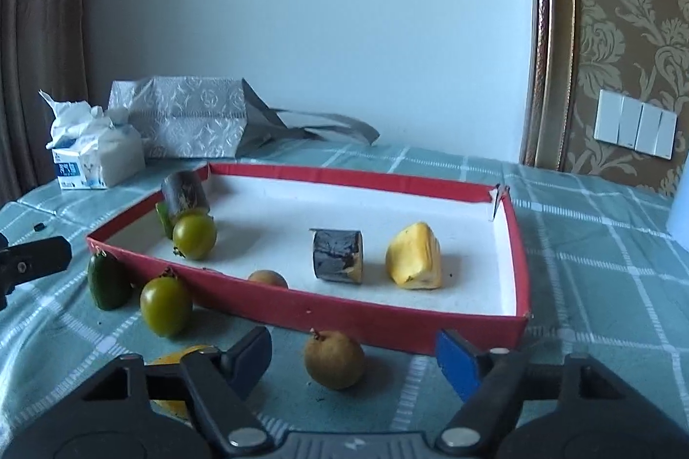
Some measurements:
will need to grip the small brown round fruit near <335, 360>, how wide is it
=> 31 mm
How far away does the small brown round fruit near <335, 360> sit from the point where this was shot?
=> 163 mm
